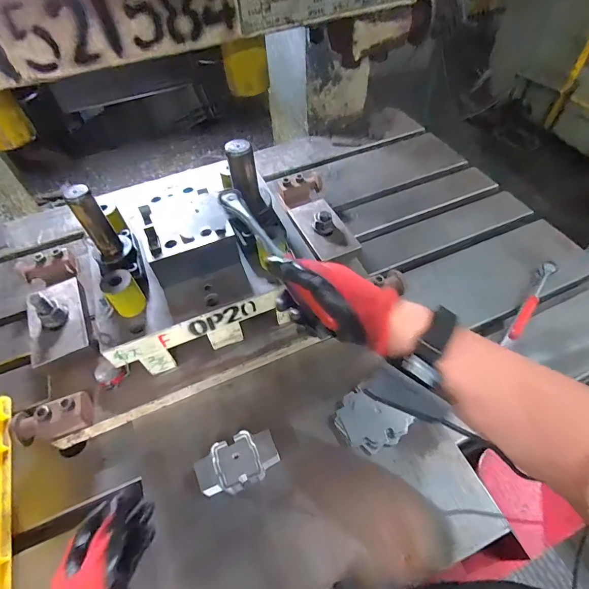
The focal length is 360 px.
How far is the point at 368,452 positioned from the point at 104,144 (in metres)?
2.338

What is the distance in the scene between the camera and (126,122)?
2056 millimetres

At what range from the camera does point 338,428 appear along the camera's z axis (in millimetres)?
515

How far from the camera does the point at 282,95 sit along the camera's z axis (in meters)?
1.247

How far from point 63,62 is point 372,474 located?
1.768 feet

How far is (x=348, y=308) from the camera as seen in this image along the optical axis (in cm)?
34.0

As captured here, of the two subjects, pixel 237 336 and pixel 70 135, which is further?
pixel 70 135

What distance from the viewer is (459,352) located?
318 mm

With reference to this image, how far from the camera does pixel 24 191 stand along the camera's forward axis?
1.203 meters

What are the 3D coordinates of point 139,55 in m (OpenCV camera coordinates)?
(-0.112, -0.174, 0.259)

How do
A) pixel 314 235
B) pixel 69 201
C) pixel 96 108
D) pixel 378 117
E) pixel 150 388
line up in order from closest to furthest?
pixel 69 201 < pixel 150 388 < pixel 314 235 < pixel 378 117 < pixel 96 108

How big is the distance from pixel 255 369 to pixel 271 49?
107.6 cm

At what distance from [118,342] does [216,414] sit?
18.1 cm

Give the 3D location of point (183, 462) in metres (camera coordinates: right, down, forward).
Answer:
(-0.161, 0.242, 0.515)

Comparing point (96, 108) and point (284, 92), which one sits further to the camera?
point (96, 108)

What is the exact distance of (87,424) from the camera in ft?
1.661

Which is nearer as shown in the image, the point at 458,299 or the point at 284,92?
the point at 458,299

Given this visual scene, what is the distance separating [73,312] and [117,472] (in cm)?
26.3

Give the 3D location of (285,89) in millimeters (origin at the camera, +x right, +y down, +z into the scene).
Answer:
(-30, -699, 1218)

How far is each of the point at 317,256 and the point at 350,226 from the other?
0.216m

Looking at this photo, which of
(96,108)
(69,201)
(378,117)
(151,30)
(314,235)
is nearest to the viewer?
(151,30)

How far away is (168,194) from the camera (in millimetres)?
587

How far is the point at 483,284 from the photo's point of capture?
68.1 cm
